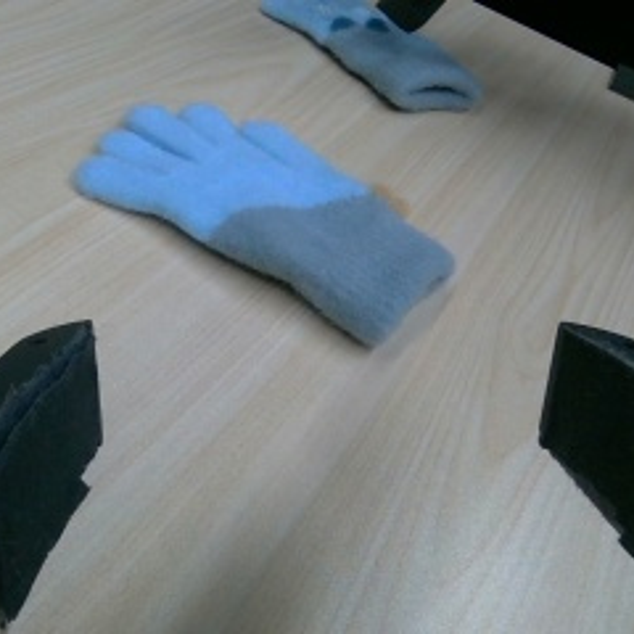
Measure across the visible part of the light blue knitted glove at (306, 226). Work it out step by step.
Physical size ≈ 13.1 cm
Edges: (123, 129), (429, 292)
Apparent size = √((429 - 123)² + (292 - 129)²) = 347 px
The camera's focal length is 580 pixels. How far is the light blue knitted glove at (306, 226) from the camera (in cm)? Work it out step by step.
Depth = focal length × physical size / apparent size = 580 × 13.1 / 347 = 21.9 cm
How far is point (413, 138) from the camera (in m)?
0.277
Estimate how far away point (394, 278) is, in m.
0.186
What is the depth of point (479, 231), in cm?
24.1
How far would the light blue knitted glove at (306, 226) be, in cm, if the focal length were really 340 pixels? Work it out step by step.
Depth = focal length × physical size / apparent size = 340 × 13.1 / 347 = 12.8 cm
